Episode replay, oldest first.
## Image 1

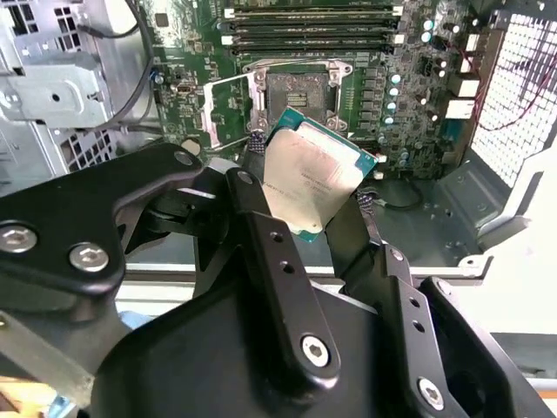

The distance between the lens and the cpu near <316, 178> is fifteen centimetres.
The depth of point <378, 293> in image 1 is ten centimetres.
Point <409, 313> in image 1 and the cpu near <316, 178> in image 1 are seven centimetres apart.
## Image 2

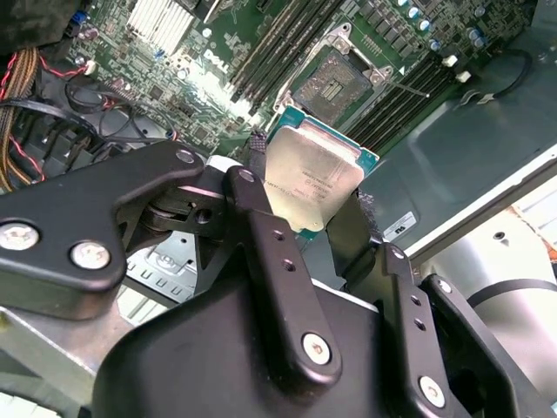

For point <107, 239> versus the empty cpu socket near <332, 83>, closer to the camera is point <107, 239>.
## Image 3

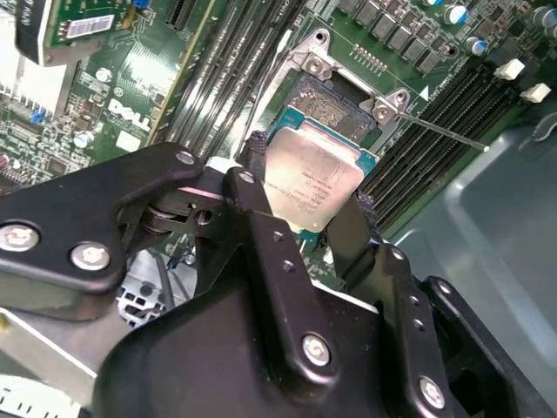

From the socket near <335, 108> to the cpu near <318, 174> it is seven centimetres.
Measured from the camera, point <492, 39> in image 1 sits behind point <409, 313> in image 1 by twenty centimetres.
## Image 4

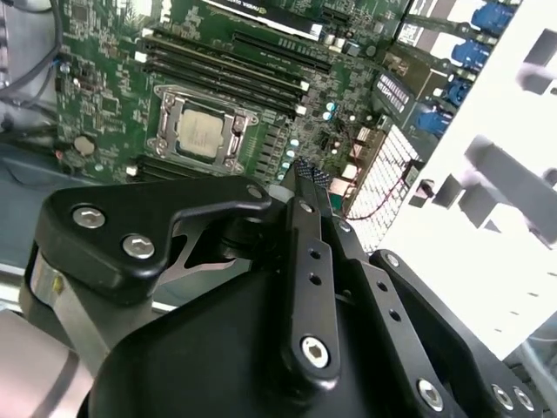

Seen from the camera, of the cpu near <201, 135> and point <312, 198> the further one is the cpu near <201, 135>.
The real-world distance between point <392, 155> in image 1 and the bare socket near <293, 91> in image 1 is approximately thirteen centimetres.
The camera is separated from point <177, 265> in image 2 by thirty-six centimetres.
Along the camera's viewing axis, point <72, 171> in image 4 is thirty-six centimetres out.
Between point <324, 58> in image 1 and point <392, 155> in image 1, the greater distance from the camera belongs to point <392, 155> in image 1.
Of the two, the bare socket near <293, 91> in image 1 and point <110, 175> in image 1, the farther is the bare socket near <293, 91> in image 1.
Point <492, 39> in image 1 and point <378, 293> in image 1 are twenty-nine centimetres apart.
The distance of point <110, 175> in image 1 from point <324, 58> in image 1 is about twenty-eight centimetres.
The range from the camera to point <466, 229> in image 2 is twenty-three centimetres.
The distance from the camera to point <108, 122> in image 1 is twenty-nine centimetres.
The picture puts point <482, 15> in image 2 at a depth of twenty-nine centimetres.
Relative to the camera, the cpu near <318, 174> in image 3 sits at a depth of fourteen centimetres.
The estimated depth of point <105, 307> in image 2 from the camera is six centimetres.
